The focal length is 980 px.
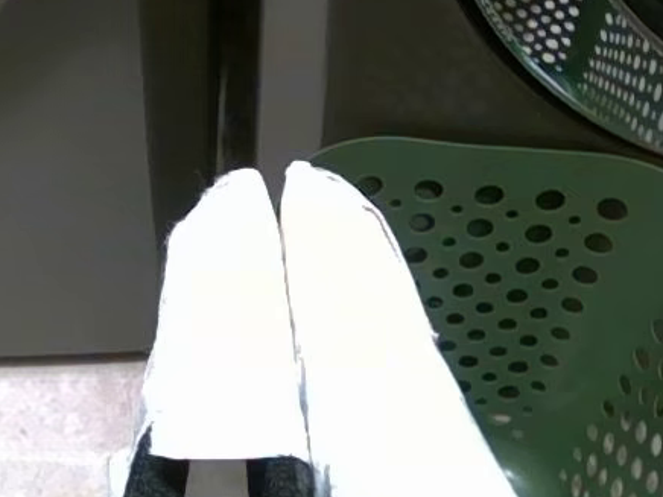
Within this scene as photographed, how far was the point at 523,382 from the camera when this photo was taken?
30.77 inches

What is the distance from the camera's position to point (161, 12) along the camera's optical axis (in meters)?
0.604

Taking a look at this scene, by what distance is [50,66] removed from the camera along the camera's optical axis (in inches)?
24.16

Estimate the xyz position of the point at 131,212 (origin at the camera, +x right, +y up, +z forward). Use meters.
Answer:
(-0.148, 0.028, 0.720)

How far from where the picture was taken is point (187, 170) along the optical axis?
71.0 cm

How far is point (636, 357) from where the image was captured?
0.702m

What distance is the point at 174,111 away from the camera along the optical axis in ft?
2.183

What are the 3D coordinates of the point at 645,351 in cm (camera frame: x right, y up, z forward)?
(20.6, -6.8, 69.0)

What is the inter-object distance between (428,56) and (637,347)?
0.253m

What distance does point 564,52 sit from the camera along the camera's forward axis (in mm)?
581

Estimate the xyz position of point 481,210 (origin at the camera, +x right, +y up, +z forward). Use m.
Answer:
(0.096, 0.026, 0.667)

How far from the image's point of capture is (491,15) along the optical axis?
0.565 m

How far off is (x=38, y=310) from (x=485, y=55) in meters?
0.419

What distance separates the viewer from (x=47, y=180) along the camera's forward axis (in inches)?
26.98
